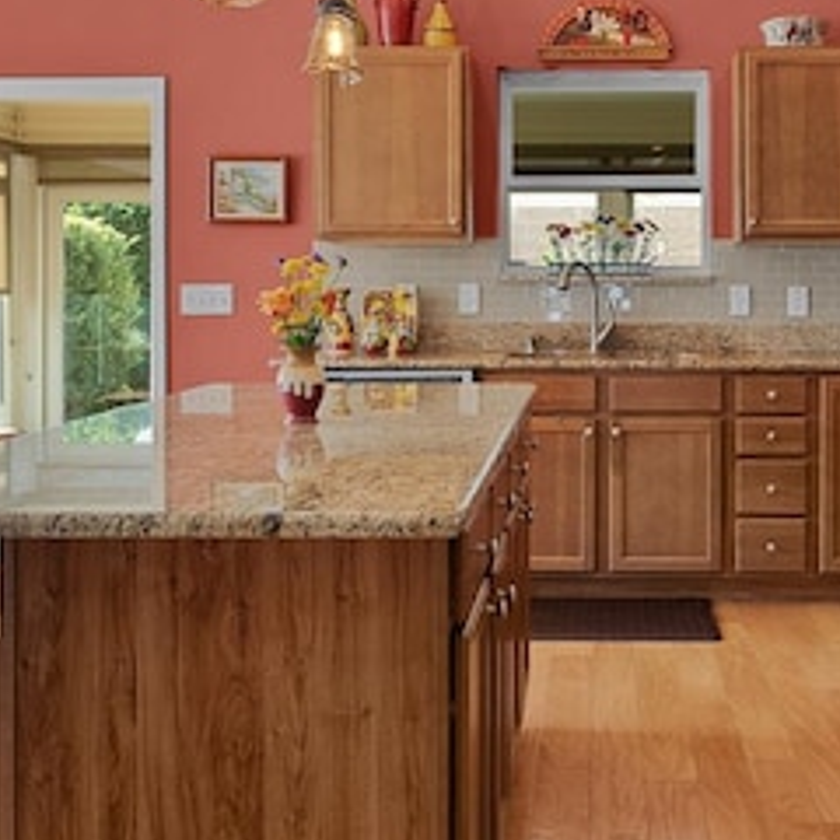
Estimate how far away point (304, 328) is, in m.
2.559
